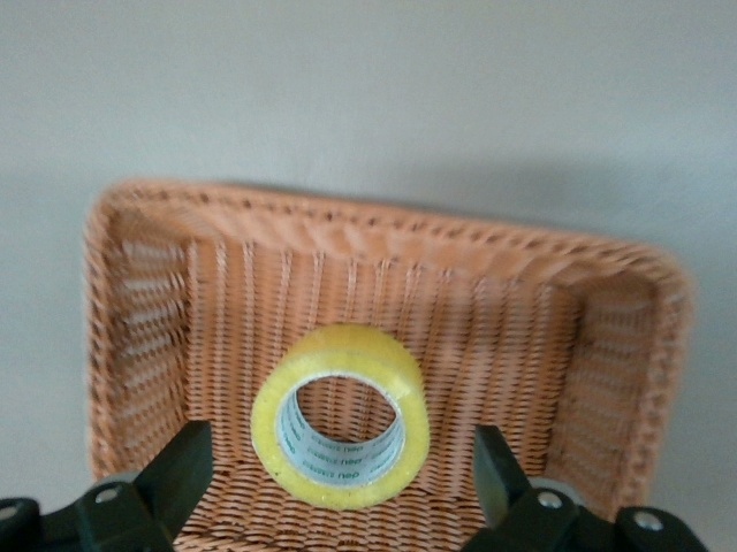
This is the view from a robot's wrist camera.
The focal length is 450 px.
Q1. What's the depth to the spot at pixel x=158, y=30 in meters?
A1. 0.302 meters

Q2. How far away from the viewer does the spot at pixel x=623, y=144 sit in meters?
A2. 0.291 meters

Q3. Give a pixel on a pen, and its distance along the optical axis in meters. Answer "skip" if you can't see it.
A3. skip

